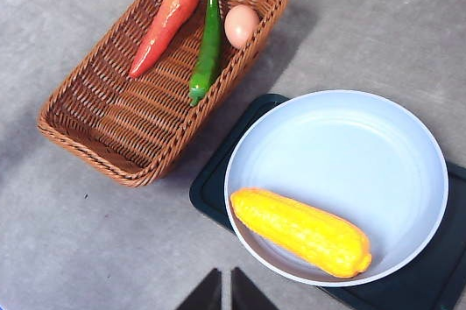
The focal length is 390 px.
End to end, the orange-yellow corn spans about 14 cm.
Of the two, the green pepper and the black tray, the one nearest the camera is the black tray.
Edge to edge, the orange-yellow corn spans 4 cm.
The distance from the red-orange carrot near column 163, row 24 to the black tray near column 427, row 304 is 42 cm.
